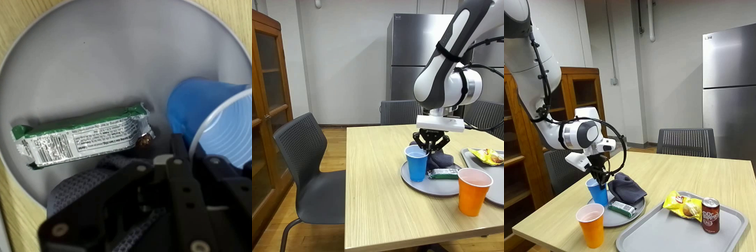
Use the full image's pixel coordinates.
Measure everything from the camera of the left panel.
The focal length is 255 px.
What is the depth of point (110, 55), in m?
0.236
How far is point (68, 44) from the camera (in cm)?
23.0
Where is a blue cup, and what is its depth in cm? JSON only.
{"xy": [200, 101], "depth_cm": 17.0}
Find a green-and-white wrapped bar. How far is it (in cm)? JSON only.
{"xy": [81, 134], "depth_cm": 24.0}
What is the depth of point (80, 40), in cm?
22.9
